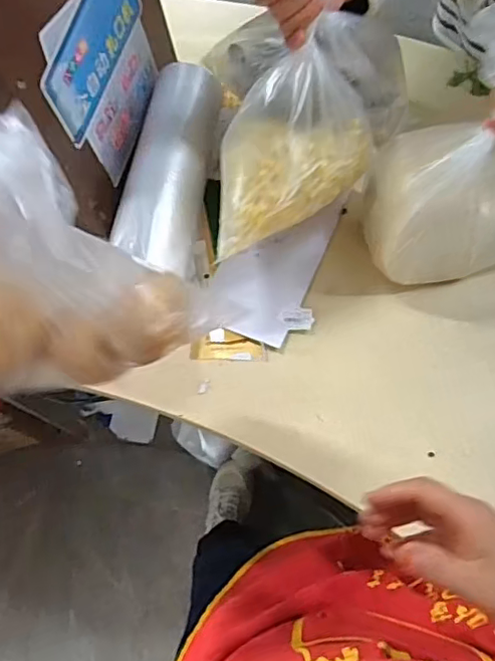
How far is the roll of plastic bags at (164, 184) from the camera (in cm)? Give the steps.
Edges: (175, 62), (159, 269)
True size ≈ 26.9 cm
Size in the image = √((175 - 159)² + (269 - 62)²) = 208 px
Focal length ≈ 560 px
Distance from the camera = focal length × true size / size in the image = 560 × 26.9 / 208 = 72.4 cm
